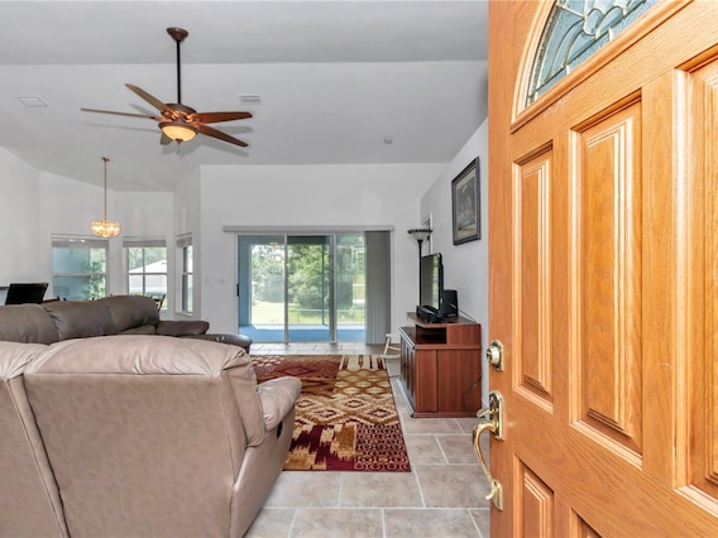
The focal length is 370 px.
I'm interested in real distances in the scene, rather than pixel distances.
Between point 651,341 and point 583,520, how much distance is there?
365 mm

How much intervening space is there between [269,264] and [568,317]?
242 inches

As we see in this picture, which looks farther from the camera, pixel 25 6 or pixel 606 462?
pixel 25 6

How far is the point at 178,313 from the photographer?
7.25 meters

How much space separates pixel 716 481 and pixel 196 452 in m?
1.46

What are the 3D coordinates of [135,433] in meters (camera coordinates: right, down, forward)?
(-0.80, 0.59, 1.36)

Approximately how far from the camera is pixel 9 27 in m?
3.25

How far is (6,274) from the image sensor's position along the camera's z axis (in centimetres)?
591

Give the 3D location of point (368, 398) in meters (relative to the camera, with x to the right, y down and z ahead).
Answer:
(0.09, 1.27, 3.66)

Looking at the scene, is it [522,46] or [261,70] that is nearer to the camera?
[522,46]

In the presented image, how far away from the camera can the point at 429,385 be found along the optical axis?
10.5ft

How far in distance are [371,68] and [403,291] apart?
3.42m

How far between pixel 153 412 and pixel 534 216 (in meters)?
1.37

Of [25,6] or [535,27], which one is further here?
[25,6]

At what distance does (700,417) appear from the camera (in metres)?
0.46

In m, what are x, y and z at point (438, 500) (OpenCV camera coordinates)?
(0.43, 1.25, 2.01)

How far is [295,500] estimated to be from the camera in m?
2.02

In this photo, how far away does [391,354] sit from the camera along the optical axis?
18.6ft

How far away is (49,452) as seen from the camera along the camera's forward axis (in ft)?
4.61

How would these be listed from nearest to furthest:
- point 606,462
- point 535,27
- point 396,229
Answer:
point 606,462
point 535,27
point 396,229

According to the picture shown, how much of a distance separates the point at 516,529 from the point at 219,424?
1001 millimetres

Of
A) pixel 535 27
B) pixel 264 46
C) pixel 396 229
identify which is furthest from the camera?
pixel 396 229

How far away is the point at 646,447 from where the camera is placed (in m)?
0.52
